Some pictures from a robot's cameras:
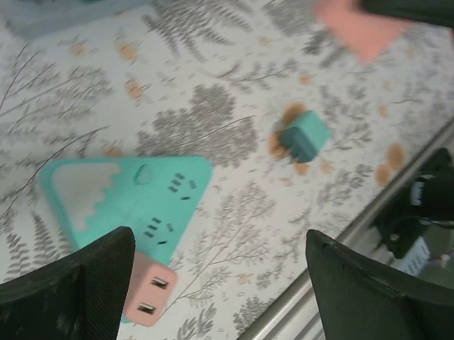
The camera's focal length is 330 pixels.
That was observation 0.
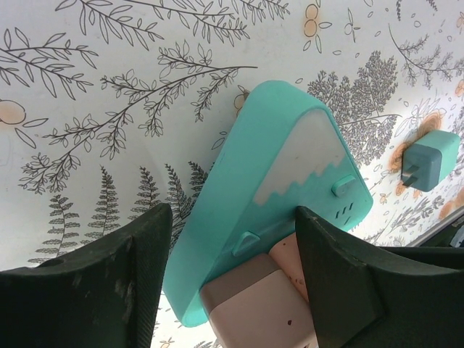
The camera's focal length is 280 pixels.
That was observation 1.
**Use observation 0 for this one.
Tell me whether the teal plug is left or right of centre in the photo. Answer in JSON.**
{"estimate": "right"}

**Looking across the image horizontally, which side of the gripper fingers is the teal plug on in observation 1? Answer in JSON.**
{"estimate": "right"}

